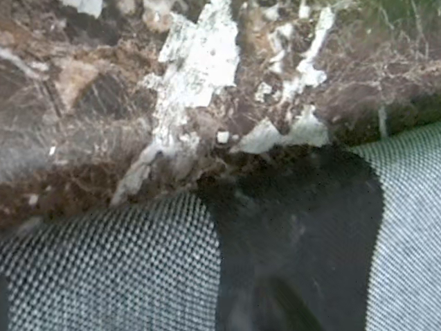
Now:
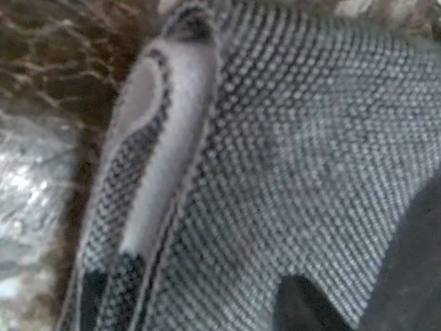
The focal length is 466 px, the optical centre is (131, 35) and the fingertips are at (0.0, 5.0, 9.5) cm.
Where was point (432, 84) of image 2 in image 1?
[169, 243]
